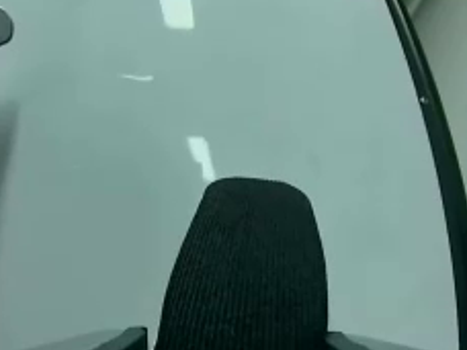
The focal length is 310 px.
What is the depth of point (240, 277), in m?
0.115
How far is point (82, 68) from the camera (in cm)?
22.0
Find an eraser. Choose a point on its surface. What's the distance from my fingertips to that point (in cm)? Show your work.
Where the fingertips would meet: pixel (219, 322), depth ≈ 10.7 cm
Eraser: pixel (240, 305), depth ≈ 10.8 cm
Ahead = object depth - fingertip depth = 10.8 - 10.7 = 0.1 cm
Right of the fingertips ≈ 0.8 cm
Down from the fingertips ≈ -0.6 cm
Straight-line distance = √(ahead² + right² + down²) = √(0.1² + 0.8² + (-0.6)²) = 1.0 cm
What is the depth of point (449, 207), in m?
0.180
